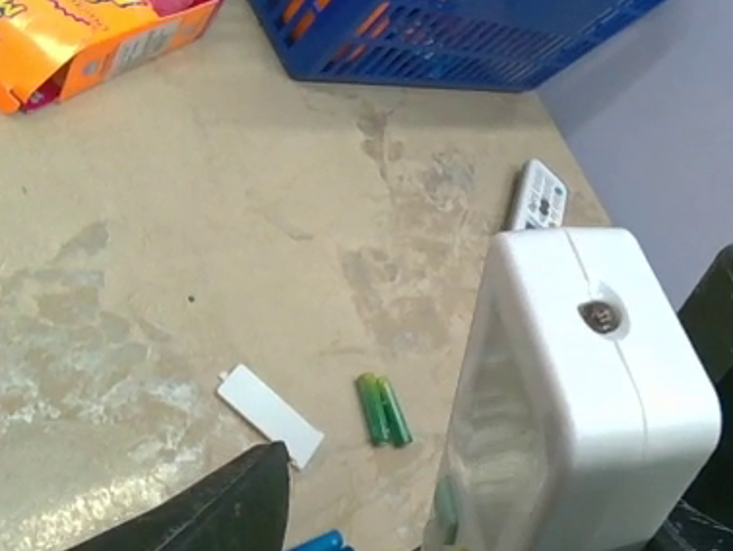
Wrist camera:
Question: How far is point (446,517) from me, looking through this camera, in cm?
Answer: 12.7 centimetres.

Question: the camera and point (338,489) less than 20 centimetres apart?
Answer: No.

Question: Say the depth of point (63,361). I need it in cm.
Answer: 36.1 centimetres.

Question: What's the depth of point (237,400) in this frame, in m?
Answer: 0.401 metres.

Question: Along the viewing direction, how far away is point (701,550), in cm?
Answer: 8.5 centimetres.

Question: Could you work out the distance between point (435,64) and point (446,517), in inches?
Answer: 21.5 inches.

